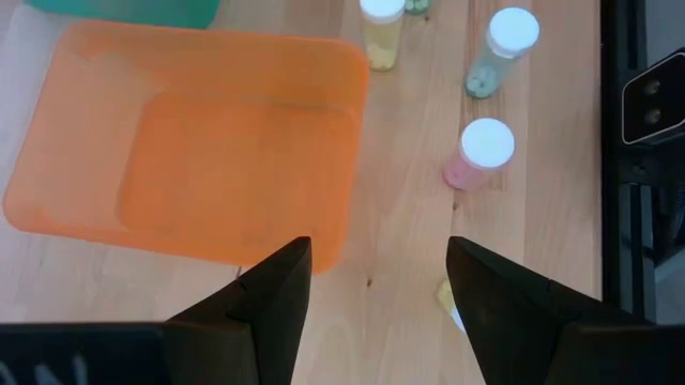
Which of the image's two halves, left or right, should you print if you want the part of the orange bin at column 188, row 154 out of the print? Right
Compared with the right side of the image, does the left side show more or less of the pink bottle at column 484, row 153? Less
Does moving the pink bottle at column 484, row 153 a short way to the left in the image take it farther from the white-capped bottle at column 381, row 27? No
